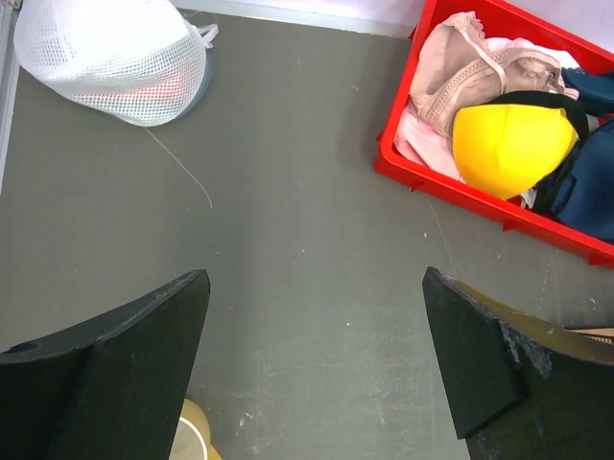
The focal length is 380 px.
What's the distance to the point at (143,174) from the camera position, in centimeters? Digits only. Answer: 45.6
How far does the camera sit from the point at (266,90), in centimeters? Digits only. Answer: 50.6
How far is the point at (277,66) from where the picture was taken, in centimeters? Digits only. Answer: 51.7
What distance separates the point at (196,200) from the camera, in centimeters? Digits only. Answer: 46.1
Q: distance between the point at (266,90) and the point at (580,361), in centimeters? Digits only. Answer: 50.4
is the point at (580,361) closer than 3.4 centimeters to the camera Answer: no
